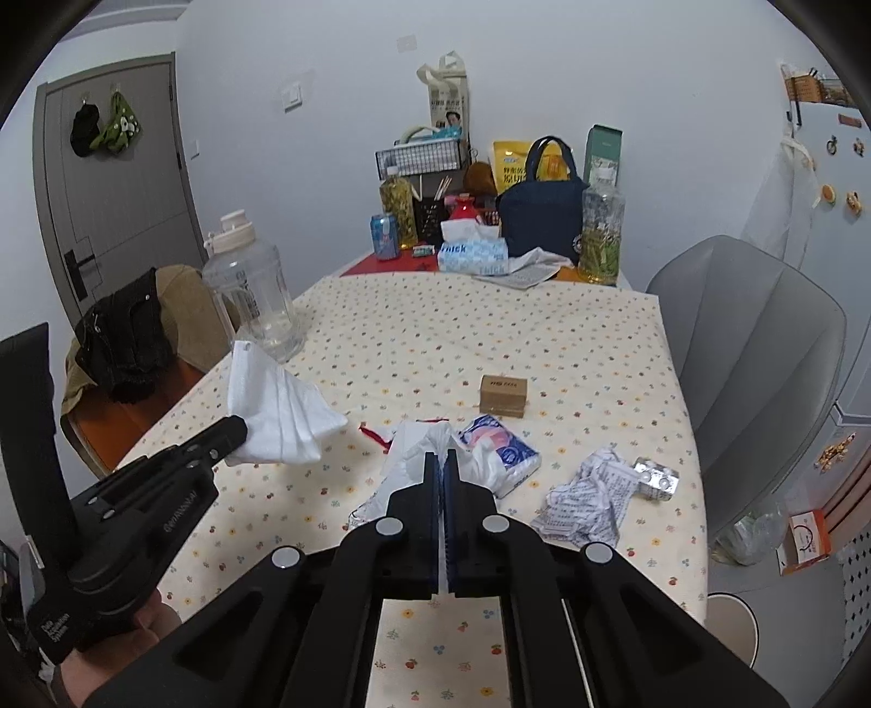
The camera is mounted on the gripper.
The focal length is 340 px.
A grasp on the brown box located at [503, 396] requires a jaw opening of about 1.8 inches.
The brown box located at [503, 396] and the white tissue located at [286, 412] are 7.8 inches apart.
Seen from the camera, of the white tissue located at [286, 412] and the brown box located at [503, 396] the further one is the brown box.
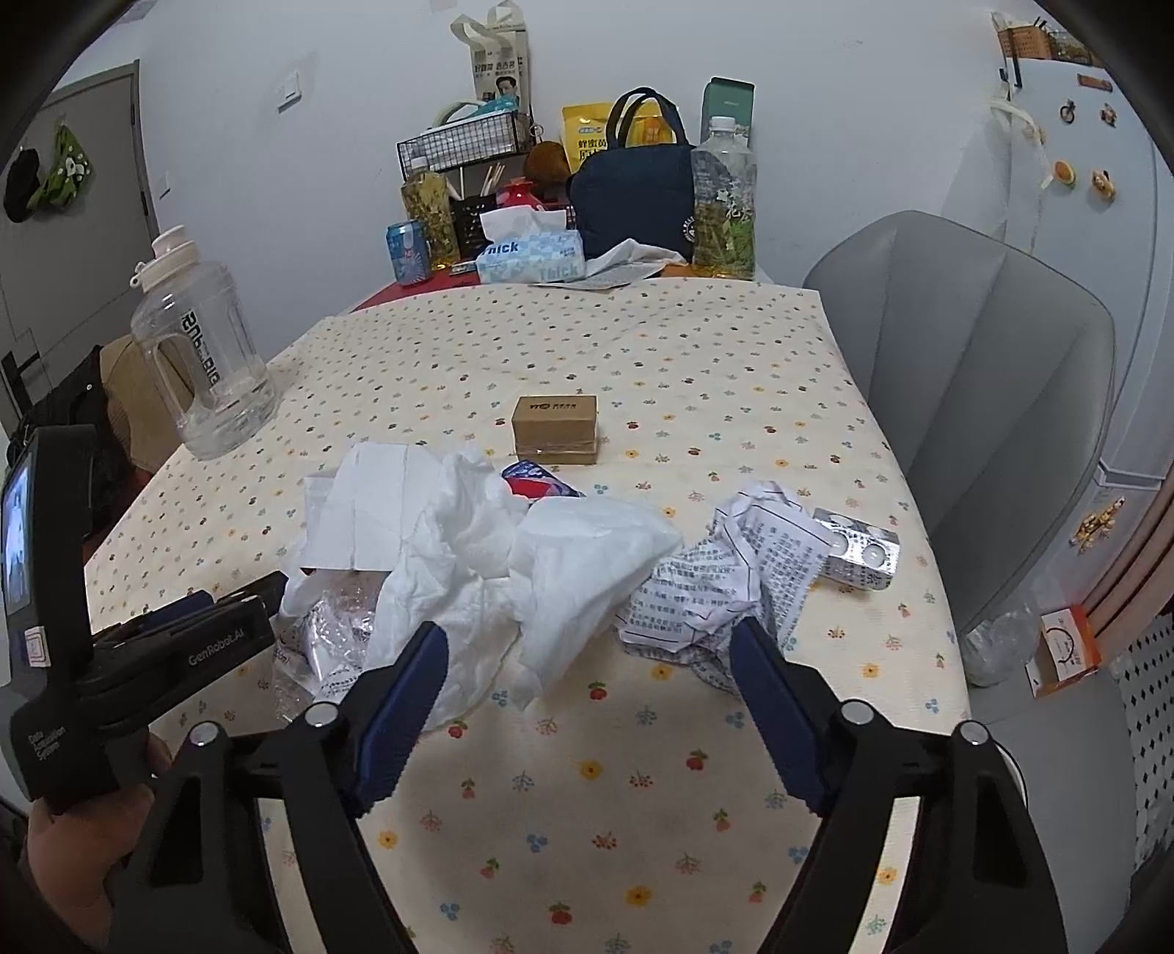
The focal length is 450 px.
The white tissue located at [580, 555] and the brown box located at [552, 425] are 5.2 inches apart.
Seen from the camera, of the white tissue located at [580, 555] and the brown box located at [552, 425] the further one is the brown box.
